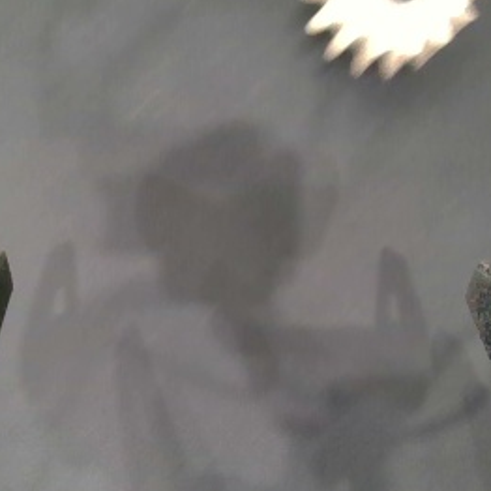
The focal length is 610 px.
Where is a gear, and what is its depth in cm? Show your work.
Pixel: (396, 0)
Opposite edges: (312, 17), (475, 17)
Span in pixels = 475 − 312 = 163 px
Physical span ≈ 4.2 cm
Distance from the camera = focal length × physical span ÷ span in pixels = 610 × 4.2 ÷ 163 = 15.7 cm
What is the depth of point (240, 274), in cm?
19.4
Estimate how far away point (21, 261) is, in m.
0.19
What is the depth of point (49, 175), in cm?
18.6
